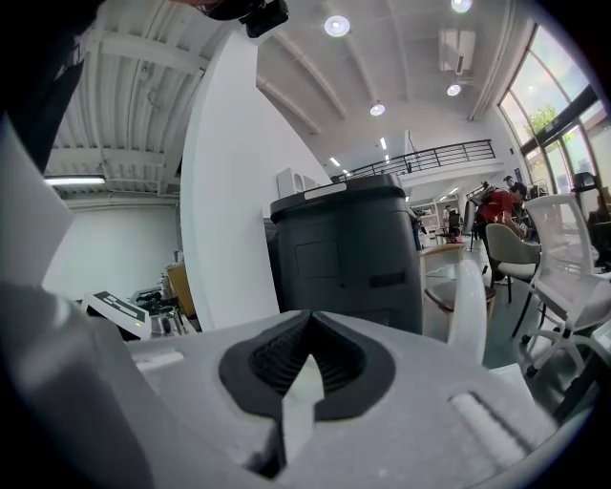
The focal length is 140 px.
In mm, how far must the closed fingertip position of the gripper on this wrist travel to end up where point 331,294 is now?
399

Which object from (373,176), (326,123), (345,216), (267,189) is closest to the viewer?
(373,176)

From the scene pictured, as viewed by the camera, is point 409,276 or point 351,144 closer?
point 409,276

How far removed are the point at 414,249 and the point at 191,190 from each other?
2.368 feet

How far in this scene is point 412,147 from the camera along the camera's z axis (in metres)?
4.196

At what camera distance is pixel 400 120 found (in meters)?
3.771

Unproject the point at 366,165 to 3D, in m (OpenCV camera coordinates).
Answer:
(2.521, -3.269, 5.527)

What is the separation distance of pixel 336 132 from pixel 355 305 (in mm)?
6658

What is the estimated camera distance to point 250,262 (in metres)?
0.455

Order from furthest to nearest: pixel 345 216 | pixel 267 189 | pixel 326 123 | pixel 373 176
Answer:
pixel 326 123 > pixel 267 189 > pixel 345 216 > pixel 373 176

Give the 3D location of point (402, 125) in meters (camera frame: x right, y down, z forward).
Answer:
(3.508, -4.295, 3.884)

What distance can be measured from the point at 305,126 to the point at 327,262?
6.484m

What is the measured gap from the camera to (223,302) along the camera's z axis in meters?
0.359

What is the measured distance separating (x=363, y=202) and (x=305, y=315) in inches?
16.51

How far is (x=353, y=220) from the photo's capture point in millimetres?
444

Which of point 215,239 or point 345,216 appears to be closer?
point 215,239

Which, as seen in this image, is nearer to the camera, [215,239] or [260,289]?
[215,239]

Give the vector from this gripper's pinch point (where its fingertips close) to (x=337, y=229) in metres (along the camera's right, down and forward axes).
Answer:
(0.105, -0.093, 0.354)

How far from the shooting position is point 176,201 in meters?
2.665

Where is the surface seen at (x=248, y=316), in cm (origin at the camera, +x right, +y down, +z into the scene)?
(-18.8, 24.0, 41.5)

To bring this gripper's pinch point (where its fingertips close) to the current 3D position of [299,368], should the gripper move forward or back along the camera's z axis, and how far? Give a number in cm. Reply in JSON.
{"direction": "back", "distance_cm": 2.0}

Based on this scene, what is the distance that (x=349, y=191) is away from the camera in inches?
15.24

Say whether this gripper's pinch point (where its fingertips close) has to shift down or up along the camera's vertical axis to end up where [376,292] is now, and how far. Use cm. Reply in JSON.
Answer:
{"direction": "down", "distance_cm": 11.0}

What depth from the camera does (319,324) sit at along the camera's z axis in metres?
0.091

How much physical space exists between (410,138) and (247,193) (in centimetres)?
670.8

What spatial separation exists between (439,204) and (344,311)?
644.1 cm

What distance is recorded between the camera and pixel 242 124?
462 mm
